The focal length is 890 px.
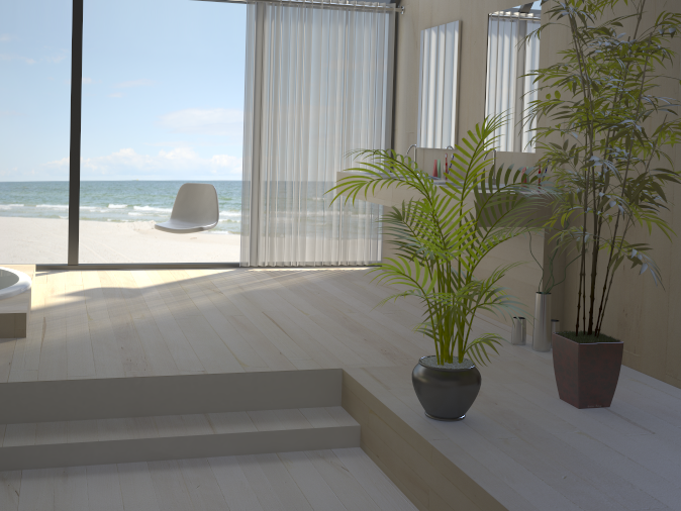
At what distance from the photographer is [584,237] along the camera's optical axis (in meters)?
3.53

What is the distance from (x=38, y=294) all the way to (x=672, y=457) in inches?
154

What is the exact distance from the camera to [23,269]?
18.9 ft

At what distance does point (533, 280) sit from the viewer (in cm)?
487

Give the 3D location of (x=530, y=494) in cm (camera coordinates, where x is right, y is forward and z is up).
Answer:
(56, 275, -70)

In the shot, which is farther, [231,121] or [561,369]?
[231,121]

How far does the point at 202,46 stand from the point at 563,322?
42.6ft

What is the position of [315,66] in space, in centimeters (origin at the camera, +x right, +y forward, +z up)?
(-19, 681, 146)

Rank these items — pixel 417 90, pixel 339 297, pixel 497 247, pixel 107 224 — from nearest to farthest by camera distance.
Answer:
pixel 497 247 < pixel 339 297 < pixel 417 90 < pixel 107 224

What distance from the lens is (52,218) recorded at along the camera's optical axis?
16283 mm

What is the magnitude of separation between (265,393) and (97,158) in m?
13.3

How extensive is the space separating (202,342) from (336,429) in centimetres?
98

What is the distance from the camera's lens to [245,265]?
22.4 feet

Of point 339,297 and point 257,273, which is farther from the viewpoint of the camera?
point 257,273

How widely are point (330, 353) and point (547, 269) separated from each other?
4.20ft

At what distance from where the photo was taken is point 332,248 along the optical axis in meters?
7.08

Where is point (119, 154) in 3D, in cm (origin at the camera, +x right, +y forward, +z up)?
(-413, 1648, 189)

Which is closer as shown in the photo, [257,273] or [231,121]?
[257,273]

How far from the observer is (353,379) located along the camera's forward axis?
12.9ft

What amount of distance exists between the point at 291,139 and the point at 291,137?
0.02 meters

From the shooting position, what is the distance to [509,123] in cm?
536

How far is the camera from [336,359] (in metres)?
4.25

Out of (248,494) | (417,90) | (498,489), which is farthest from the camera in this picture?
(417,90)
